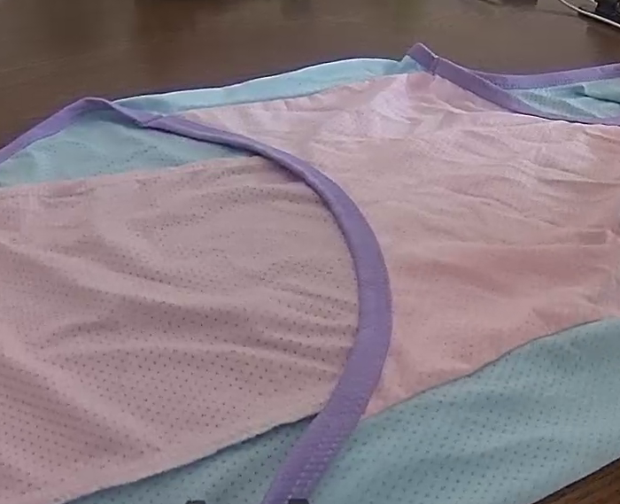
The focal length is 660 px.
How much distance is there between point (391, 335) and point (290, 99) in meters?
0.192

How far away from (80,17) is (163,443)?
456 millimetres

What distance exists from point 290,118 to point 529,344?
18.5 centimetres

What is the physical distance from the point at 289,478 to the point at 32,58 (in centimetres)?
38.9

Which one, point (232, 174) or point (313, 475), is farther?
point (232, 174)

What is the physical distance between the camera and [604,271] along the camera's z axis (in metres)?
0.262

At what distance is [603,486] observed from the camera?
0.594 ft

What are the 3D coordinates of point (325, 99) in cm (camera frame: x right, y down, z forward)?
(1.0, -8.7, 37.1)

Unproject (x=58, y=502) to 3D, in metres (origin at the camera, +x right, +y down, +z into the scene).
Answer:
(-0.068, 0.067, 0.160)

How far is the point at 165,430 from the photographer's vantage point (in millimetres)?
183

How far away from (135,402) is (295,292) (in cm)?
7.3

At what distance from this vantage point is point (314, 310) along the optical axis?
0.230m

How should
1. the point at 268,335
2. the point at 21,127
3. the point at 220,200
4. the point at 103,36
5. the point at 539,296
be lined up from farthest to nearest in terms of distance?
1. the point at 103,36
2. the point at 21,127
3. the point at 220,200
4. the point at 539,296
5. the point at 268,335

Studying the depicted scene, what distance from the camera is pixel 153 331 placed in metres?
0.216

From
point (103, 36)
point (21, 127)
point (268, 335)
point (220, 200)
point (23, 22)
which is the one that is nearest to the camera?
point (268, 335)

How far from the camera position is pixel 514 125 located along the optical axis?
370 mm

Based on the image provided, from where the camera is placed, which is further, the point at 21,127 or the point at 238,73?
the point at 238,73

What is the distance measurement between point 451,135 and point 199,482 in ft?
0.796

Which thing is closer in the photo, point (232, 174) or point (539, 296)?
point (539, 296)

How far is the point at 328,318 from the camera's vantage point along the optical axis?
0.227 metres

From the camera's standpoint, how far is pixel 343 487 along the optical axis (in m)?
0.174

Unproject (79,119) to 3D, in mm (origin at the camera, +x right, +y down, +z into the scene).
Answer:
(-124, -76, 342)

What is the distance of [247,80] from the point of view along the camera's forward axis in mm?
401
